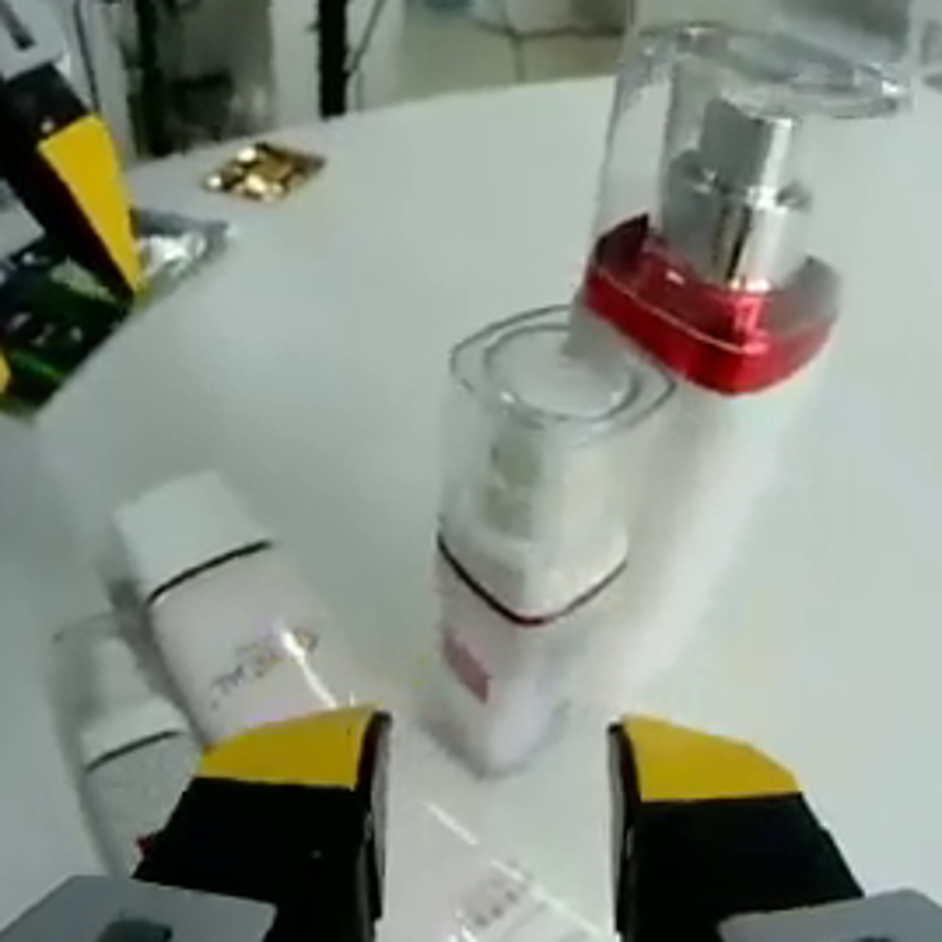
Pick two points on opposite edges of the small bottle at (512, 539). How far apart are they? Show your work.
Physical size ≈ 3.2 cm
Opposite edges: (438, 533), (627, 549)
Size in pixels = √((627 - 438)² + (549 - 533)²) = 190 px
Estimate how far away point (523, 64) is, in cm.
301.2
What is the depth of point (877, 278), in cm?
39.8
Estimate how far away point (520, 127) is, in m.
0.52
